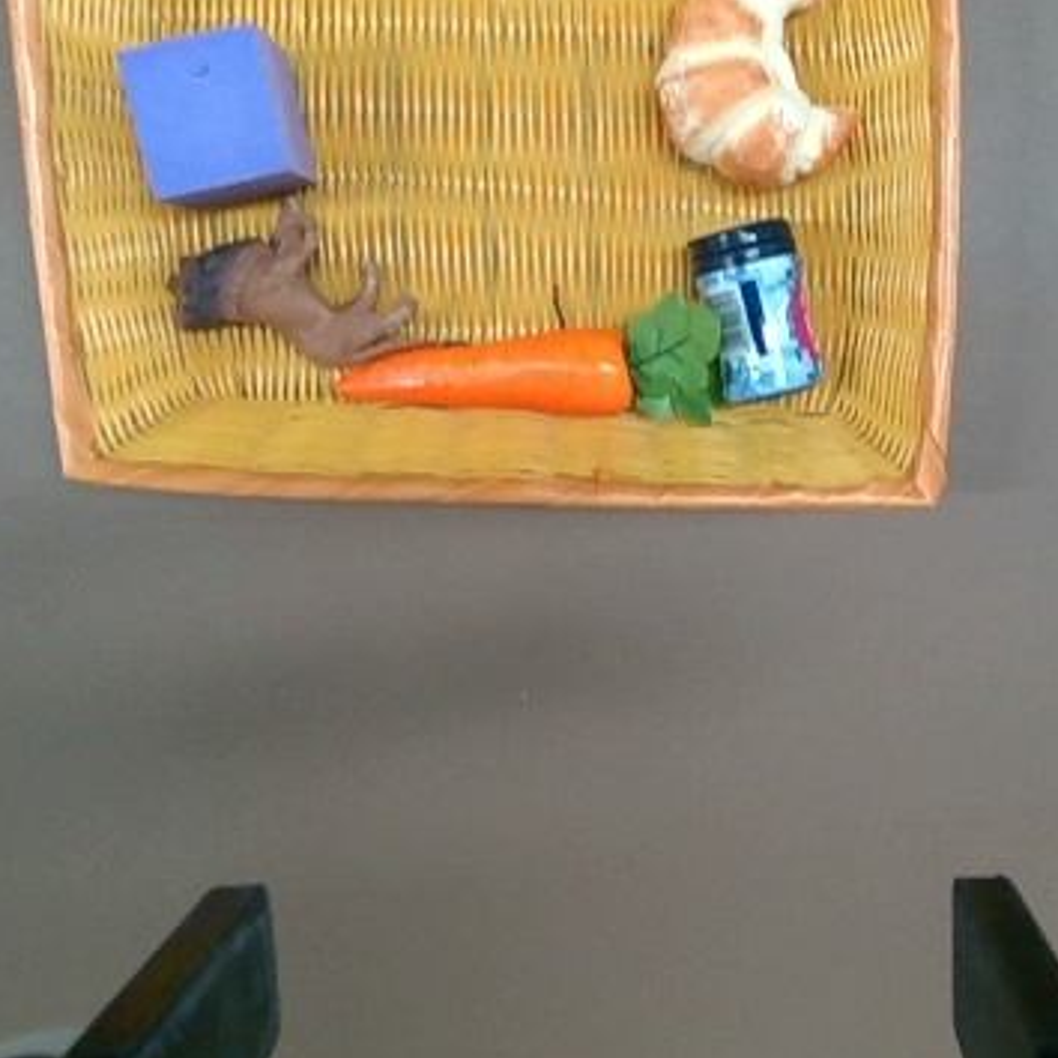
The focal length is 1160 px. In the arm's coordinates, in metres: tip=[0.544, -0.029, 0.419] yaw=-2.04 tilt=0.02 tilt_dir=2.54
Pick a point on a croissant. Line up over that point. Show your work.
Croissant: pixel (736, 112)
Spot straight below the gripper: (665, 497)
Offset right in the picture ≈ 0.034 m
Offset up in the picture ≈ 0.170 m
Picture right, in the arm's axes = (cos(yaw), sin(yaw)) = (cos(-2.04), sin(-2.04)) = (-0.452, -0.892)
Picture up, in the arm's axes = (-sin(yaw), cos(yaw)) = (0.892, -0.452)
Move = offset right * picture right + offset up * picture up = 0.034 * (-0.452, -0.892) + 0.170 * (0.892, -0.452) = (0.136, -0.107) m
Target = tip + move = (0.544, -0.029) + (0.136, -0.107) = (0.680, -0.136) m
Length of the move = sqrt(0.136^2 + (-0.107)^2) = 0.173 m
Lined up already (within 0.02 m)? 0.173 >= 0.02, so no
